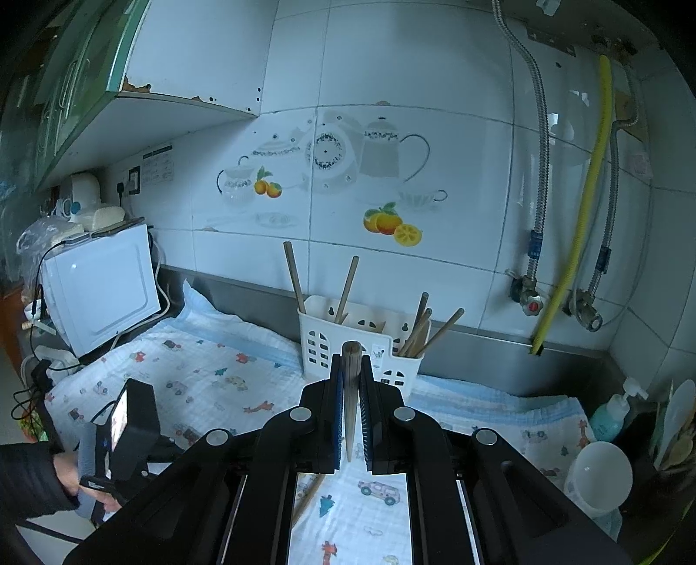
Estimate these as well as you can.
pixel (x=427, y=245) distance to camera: 41.6 centimeters
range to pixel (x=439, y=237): 40.6 centimeters
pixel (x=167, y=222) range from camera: 58.6 centimeters
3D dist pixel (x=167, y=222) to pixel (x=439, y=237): 66.7 centimeters
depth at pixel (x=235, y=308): 57.4 centimeters
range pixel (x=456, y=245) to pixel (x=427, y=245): 4.8 centimeters
